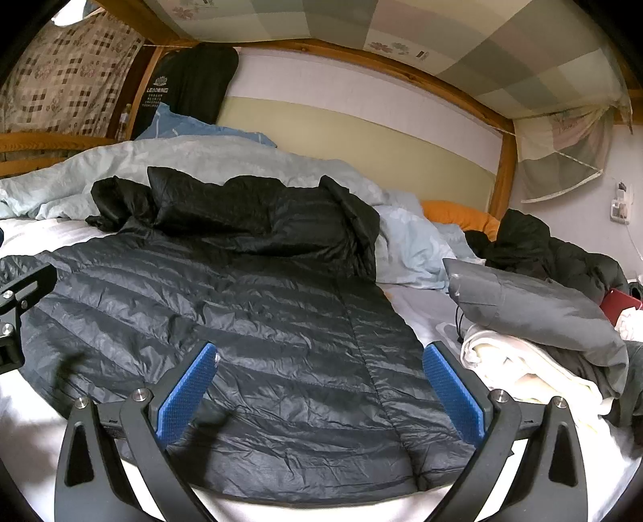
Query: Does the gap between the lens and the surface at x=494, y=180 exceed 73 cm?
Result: Yes.
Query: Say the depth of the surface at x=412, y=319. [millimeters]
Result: 388 mm.
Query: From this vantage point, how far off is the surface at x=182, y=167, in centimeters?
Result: 57.7 cm.
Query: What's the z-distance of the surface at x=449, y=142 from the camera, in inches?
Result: 38.9 in.
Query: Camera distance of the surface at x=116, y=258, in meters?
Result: 0.265 m.
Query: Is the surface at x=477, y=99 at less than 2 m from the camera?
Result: Yes.
